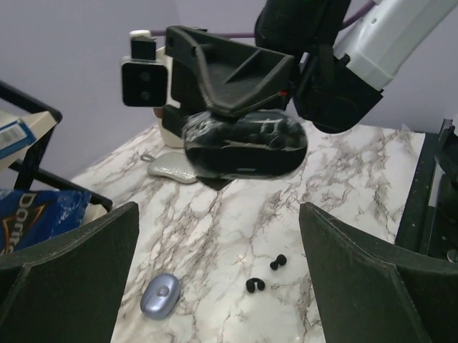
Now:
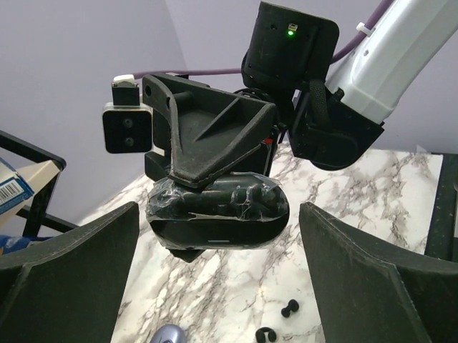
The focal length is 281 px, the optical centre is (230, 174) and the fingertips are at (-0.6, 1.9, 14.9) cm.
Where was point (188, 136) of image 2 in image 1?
[216, 80]
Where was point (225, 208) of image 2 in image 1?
[255, 137]
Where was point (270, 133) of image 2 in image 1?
[286, 86]
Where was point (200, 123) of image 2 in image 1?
[224, 71]
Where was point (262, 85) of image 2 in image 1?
[274, 46]
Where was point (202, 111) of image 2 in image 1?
[223, 62]
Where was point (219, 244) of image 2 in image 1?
[246, 173]
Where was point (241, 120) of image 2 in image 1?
[259, 72]
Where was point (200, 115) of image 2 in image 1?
[221, 65]
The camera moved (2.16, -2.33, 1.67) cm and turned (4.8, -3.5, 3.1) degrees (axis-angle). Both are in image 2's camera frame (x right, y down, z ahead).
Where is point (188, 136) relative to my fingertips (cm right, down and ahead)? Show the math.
Same point in image 1: (216, 80)
Lens distortion: small
Without the rotation = (216, 80) rotated by (-4.8, 3.5, -3.1) degrees = (229, 106)
Shift in x = 229 − 188 = 41 px
Pixels from centre = 229 − 230 = -1 px
Depth = (focal length × move right − pixels from centre × move ahead) / shift = (281 × 2.16 − (-1) × 1.67) / 41 = (606.96 − (-1.67)) / 41 = 608.63 / 41 = 14.8 cm
Right of the camera = (x − centre x) × depth / focal length = (188 − 230) × 14.8 / 281 = -2.2 cm
Down from the camera = (y − centre y) × depth / focal length = (136 − 174) × 14.8 / 281 = -2.0 cm
From the fingertips = (right, down, depth) − fingertips = (-2.2, -2.0, 14.8) − (-0.6, 1.9, 14.9) = (-1.6, -3.9, -0.1) cm
Between the fingers? no
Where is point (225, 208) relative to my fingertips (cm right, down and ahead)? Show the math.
Same point in image 1: (255, 137)
Lens distortion: small
Without the rotation = (255, 137) rotated by (-4.8, 3.5, -3.1) degrees = (271, 159)
Shift in y = 159 − 208 = -49 px
Pixels from centre = 159 − 174 = -15 px
Depth = (focal length × move down − pixels from centre × move ahead) / shift = (281 × (-2.33) − (-15) × 1.67) / (-49) = (-654.73 − (-25.05)) / (-49) = -629.68 / (-49) = 12.9 cm
Right of the camera = (x − centre x) × depth / focal length = (225 − 230) × 12.9 / 281 = -0.2 cm
Down from the camera = (y − centre y) × depth / focal length = (208 − 174) × 12.9 / 281 = 1.6 cm
From the fingertips = (right, down, depth) − fingertips = (-0.2, 1.6, 12.9) − (-0.6, 1.9, 14.9) = (0.4, -0.3, -2.0) cm
Between the fingers? maybe
